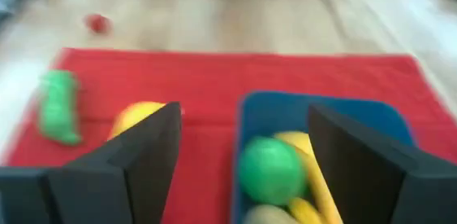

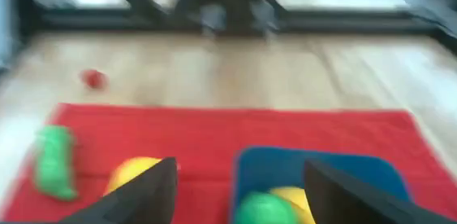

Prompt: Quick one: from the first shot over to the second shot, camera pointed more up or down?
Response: up

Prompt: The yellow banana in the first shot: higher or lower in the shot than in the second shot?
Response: higher

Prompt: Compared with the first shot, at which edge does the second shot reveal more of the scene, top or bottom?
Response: top

